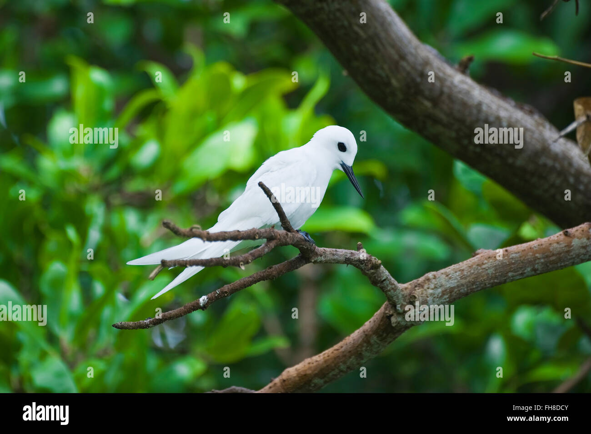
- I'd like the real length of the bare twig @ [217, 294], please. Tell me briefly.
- Approximately 17.9 cm.
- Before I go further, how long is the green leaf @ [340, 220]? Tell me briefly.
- Around 10.6 cm, longest side.
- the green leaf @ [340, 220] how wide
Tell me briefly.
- Something like 3.8 cm.
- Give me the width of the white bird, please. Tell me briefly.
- I'd put it at 8.2 cm.
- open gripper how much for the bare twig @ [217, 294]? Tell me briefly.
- I'd say 0.8 cm.
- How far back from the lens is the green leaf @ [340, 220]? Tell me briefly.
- About 137.5 cm.
